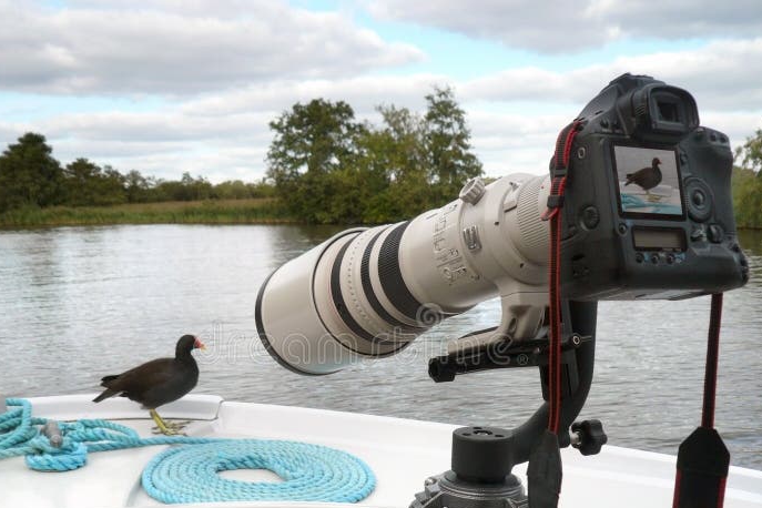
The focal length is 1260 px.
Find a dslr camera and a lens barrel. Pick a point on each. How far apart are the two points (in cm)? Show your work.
Dslr camera: at (505, 241), depth ~ 102.8 cm
Lens barrel: at (399, 278), depth ~ 115.3 cm
Gap in the image plane ~ 8.6 cm
Depth gap = 115.3 - 102.8 = 12.5 cm
Straight-line distance = sqrt(gap in the image plane**2 + depth gap**2) = sqrt(8.6**2 + 12.5**2) = 15.2 cm
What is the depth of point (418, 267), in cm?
113.2
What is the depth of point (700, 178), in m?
0.94
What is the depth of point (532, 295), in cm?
104.2
